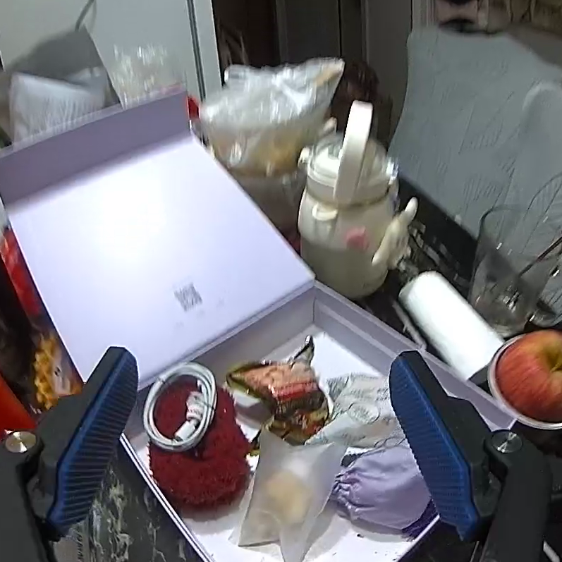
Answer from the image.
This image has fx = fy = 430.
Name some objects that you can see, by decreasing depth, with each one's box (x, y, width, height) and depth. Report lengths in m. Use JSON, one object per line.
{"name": "white kettle", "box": [298, 102, 119, 196], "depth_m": 0.386}
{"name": "coiled white cable", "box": [143, 362, 74, 90], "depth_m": 0.297}
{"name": "dark red fuzzy cloth", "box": [149, 380, 101, 128], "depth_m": 0.258}
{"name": "purple fabric pouch", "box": [331, 443, 103, 92], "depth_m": 0.237}

